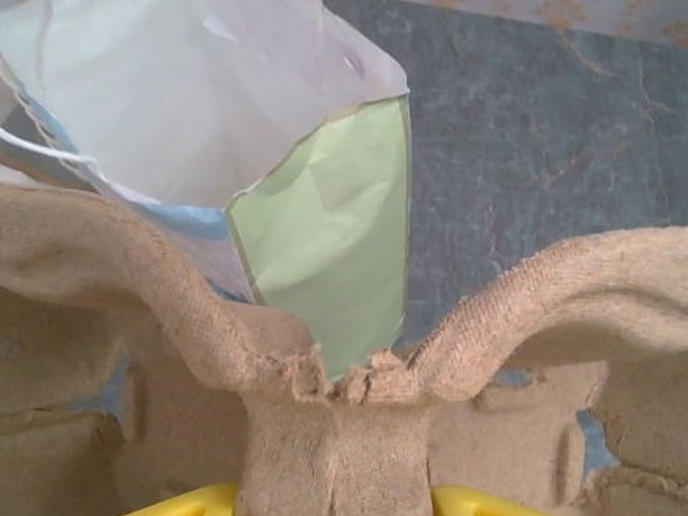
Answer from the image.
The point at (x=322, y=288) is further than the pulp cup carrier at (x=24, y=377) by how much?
approx. 213 mm
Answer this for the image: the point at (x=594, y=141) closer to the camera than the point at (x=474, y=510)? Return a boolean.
false
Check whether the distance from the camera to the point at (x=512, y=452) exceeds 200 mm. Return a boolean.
false
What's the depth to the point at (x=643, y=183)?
approx. 570 mm
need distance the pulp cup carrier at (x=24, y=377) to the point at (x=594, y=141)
approx. 583 mm
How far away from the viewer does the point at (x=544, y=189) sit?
approx. 573 mm
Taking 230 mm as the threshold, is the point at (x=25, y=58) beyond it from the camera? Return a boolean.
true
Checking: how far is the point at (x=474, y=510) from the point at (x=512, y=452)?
approx. 50 mm
